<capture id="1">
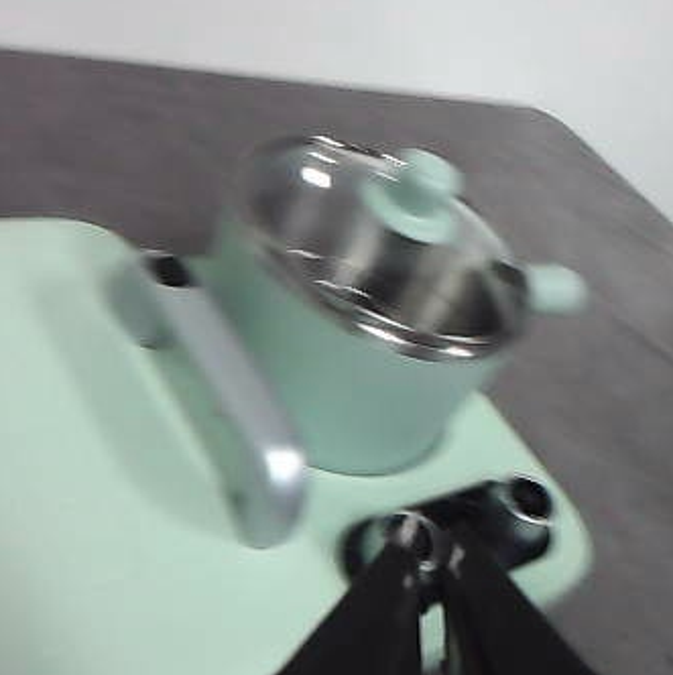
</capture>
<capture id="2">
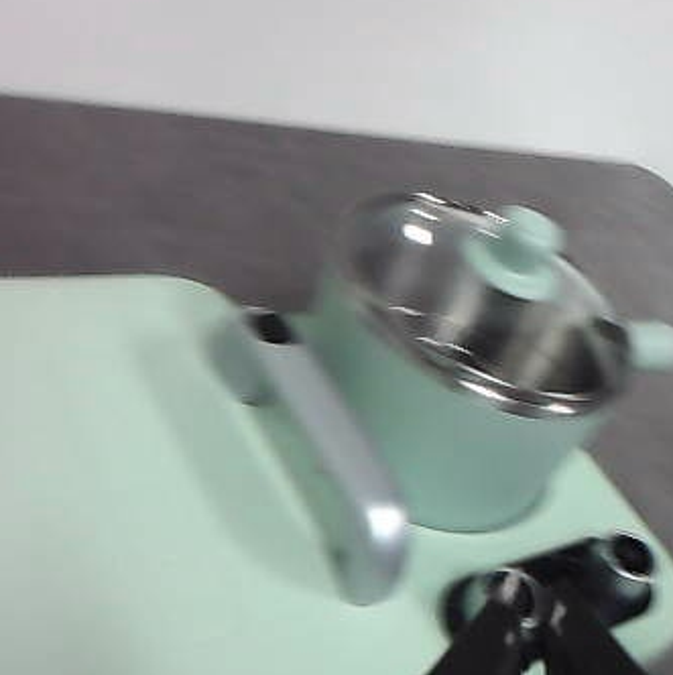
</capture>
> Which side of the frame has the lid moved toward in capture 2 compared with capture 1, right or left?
right
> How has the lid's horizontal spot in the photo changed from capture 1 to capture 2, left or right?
right
